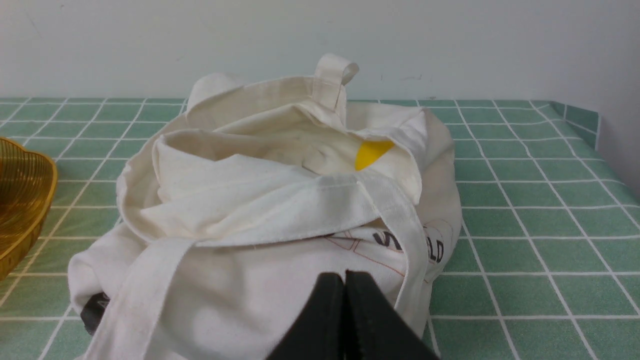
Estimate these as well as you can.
<question>How far away from the viewer does the bag located at 260,210 sit, in cm? Format: JSON</question>
<answer>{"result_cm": 25.2}</answer>
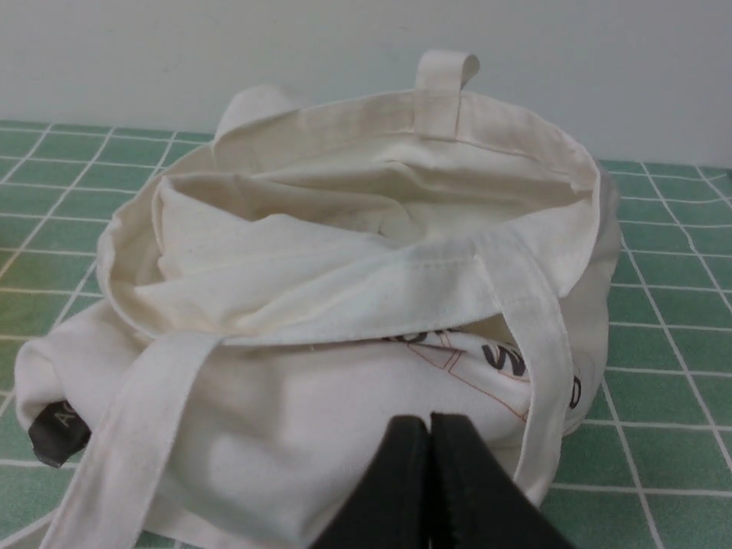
<question>How far away from the viewer does the spot at pixel 544,386 sit, in cm? Format: JSON</question>
<answer>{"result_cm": 22.1}</answer>
